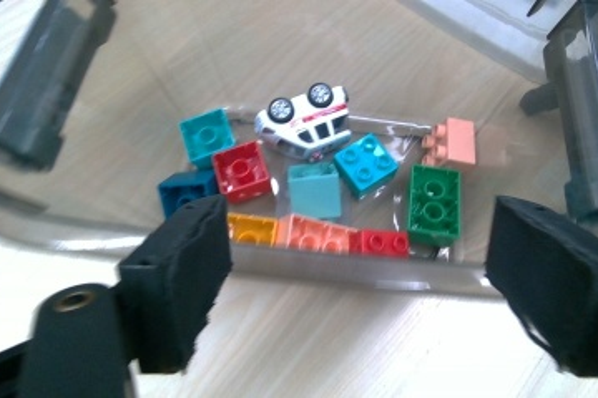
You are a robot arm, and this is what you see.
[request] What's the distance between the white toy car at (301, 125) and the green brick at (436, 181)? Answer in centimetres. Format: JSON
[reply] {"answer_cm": 9.6}
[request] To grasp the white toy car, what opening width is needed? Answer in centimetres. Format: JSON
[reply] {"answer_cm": 5.9}
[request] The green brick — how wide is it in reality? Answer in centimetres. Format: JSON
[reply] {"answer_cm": 3.2}
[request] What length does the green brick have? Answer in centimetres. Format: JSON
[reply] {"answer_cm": 5.1}
